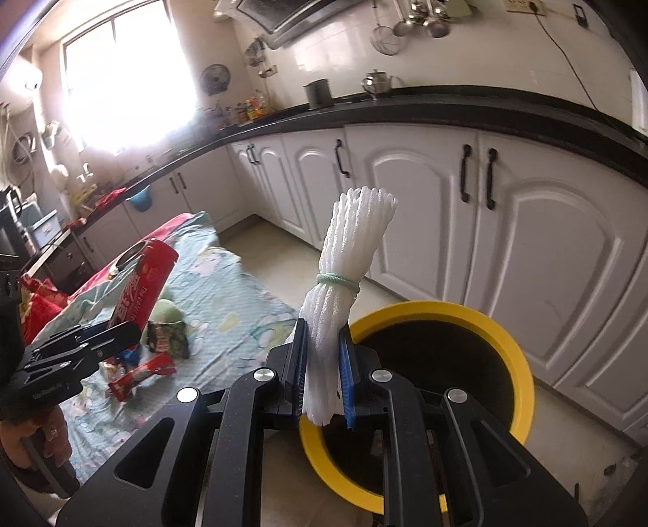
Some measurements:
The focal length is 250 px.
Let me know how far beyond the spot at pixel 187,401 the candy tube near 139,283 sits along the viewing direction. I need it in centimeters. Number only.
9.1
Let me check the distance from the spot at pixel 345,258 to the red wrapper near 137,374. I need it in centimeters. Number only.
31.0
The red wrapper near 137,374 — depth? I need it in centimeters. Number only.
23.3
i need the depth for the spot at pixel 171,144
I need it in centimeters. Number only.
164.3
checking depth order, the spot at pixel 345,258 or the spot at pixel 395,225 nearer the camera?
spot at pixel 345,258
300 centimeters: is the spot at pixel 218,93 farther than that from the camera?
no
